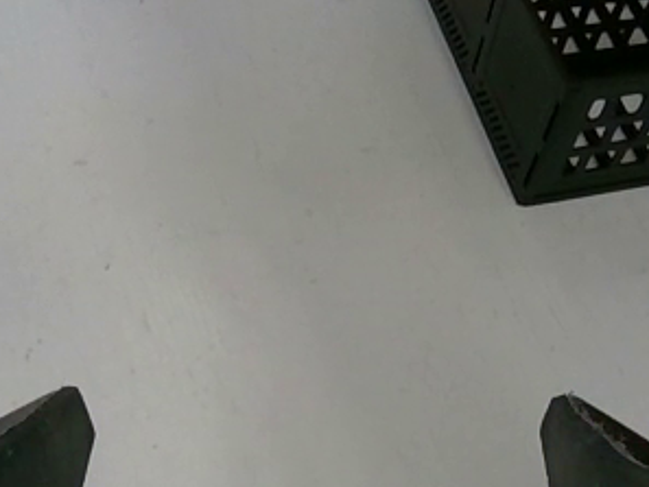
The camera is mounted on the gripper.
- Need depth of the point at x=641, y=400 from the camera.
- 39.2cm
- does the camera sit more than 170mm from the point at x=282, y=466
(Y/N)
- Y
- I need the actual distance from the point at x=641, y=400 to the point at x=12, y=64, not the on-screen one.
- 37.7cm
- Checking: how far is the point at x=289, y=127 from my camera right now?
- 47.4cm
